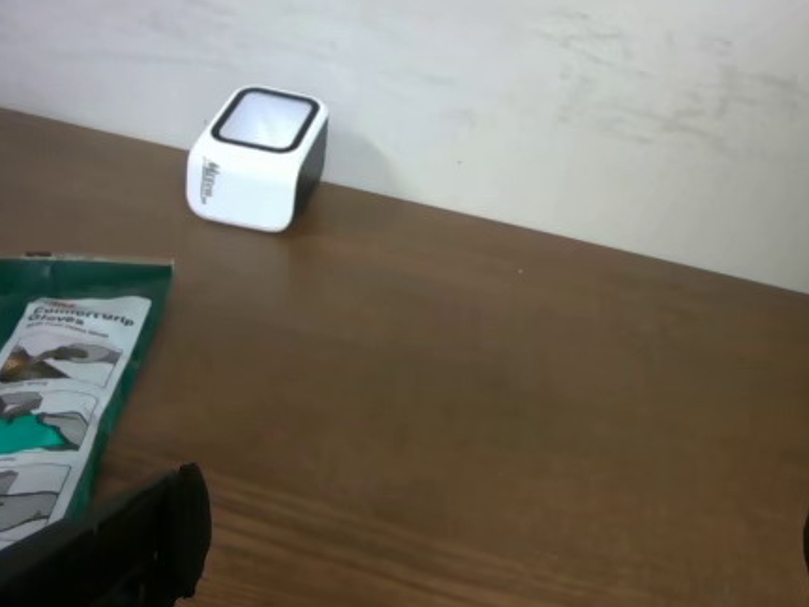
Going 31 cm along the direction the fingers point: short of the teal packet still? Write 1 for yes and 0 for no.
0

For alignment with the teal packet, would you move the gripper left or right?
left

